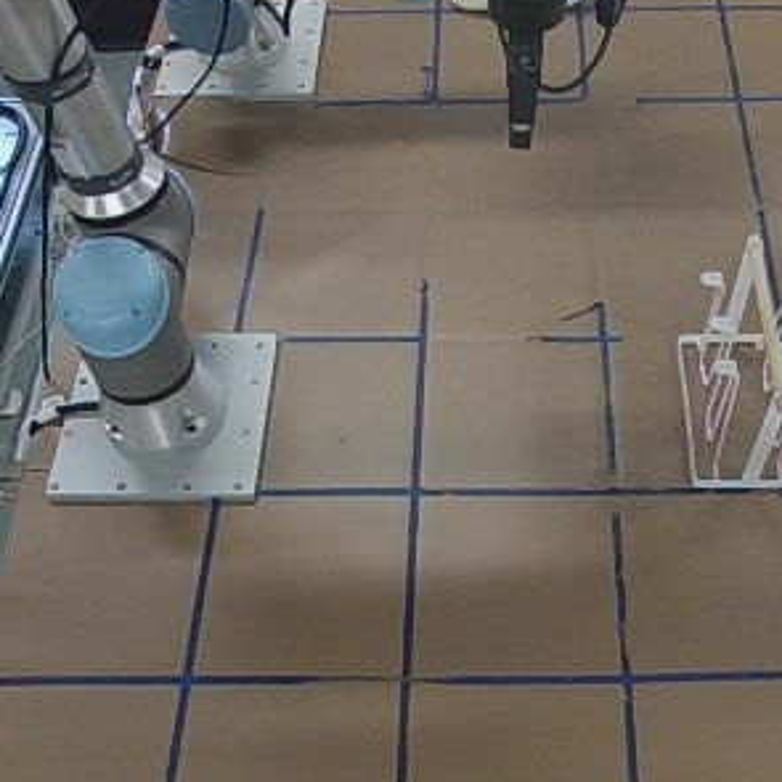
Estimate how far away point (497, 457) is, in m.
1.202
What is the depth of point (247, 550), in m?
1.142
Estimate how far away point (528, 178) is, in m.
1.451
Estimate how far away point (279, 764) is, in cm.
101.6
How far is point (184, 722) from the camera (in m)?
1.039
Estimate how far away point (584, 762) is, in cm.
101.5
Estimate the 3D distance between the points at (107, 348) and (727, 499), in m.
0.719
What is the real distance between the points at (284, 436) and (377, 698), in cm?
37.1
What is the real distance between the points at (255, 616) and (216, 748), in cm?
15.3
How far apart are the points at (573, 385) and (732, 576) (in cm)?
32.7
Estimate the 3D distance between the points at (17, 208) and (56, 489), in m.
1.556
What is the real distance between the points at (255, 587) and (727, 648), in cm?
53.5
